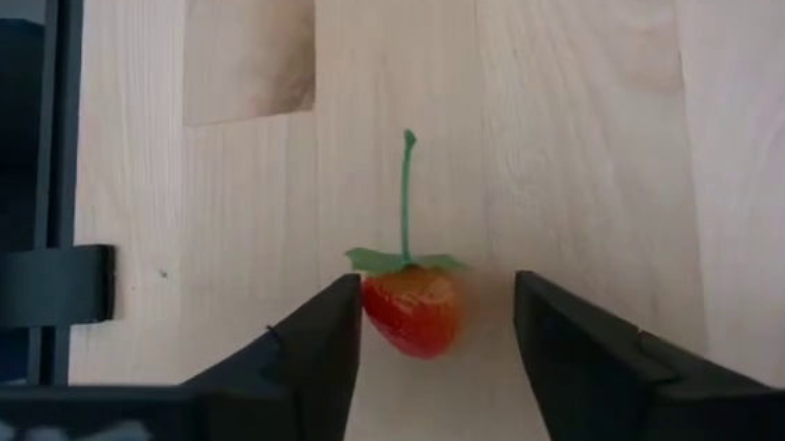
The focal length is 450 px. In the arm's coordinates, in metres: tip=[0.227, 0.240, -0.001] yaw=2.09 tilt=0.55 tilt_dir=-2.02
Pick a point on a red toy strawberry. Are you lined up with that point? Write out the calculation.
Red toy strawberry: at (410, 287)
Spot straight below the gripper: (434, 290)
Offset right in the picture ≈ -0.005 m
Offset up in the picture ≈ 0.002 m
Picture right, in the arm's axes = (cos(yaw), sin(yaw)) = (cos(2.09), sin(2.09)) = (-0.496, 0.868)
Picture up, in the arm's axes = (-sin(yaw), cos(yaw)) = (-0.868, -0.496)
Move = offset right × picture right + offset up × picture up = -0.005 × (-0.496, 0.868) + 0.002 × (-0.868, -0.496) = (0.001, -0.005) m
New position = tip + move = (0.227, 0.240) + (0.001, -0.005) = (0.228, 0.235) m
Length of the move = √(0.001² + (-0.005)²) = 0.005 m
Lined up (within 0.02 m)? 0.005 < 0.02, so yes
